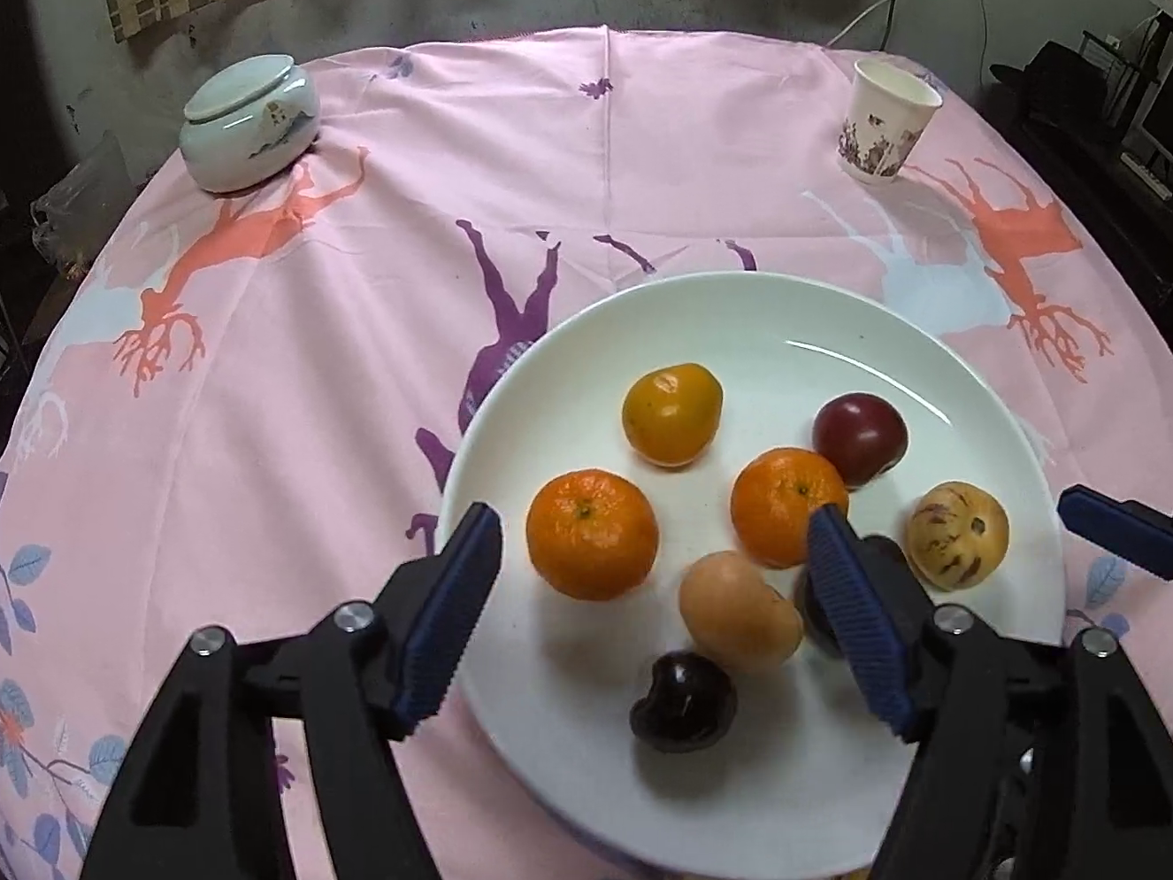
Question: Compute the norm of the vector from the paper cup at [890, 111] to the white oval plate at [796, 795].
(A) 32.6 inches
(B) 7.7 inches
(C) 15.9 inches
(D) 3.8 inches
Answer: C

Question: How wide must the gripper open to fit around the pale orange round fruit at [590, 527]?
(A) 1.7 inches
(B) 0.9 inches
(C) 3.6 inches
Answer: A

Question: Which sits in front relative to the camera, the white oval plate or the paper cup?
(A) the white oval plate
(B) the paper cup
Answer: A

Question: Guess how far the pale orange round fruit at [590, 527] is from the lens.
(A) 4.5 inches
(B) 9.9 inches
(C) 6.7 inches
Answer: C

